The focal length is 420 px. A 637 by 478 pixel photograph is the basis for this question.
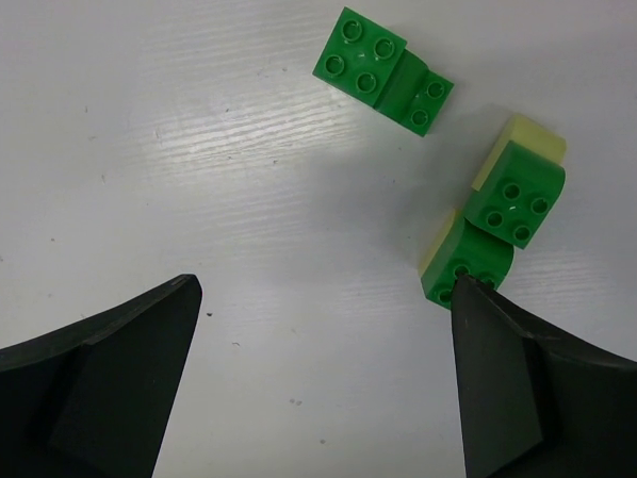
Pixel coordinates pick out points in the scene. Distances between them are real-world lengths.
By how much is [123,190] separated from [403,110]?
193mm

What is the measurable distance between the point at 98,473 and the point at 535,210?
20.9 centimetres

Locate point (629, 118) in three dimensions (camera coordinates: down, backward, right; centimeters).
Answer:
(-7.0, -23.6, 18.0)

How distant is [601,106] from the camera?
23.6 centimetres

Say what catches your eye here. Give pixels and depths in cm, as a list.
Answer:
- pale yellow-green brick (535, 138): 22.3 cm

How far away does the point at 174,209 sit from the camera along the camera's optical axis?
28.5cm

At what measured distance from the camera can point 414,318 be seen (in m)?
0.286

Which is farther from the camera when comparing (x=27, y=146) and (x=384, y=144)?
(x=27, y=146)

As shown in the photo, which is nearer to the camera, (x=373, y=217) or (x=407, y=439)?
(x=373, y=217)

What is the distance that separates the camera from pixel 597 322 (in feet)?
0.889

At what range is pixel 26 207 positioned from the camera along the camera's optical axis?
29.8 cm

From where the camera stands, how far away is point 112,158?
281 mm

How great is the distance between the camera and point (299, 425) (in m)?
0.323

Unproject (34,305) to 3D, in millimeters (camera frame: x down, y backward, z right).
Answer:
(50, -321, -217)

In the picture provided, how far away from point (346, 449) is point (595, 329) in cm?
20.0

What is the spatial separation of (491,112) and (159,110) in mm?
206

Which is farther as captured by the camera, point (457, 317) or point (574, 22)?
point (574, 22)

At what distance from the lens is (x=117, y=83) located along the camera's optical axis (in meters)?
0.267
